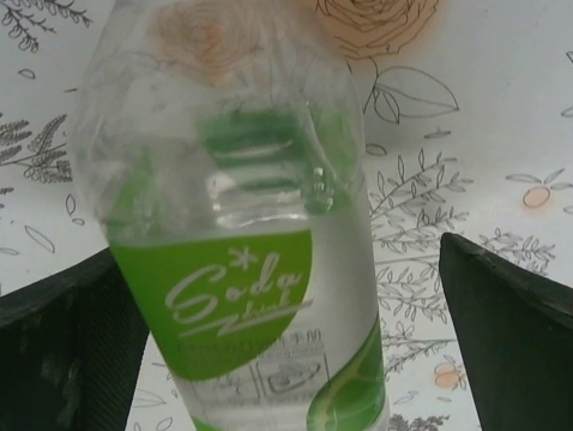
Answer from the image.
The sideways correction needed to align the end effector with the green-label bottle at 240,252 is 0.4 inches to the left.
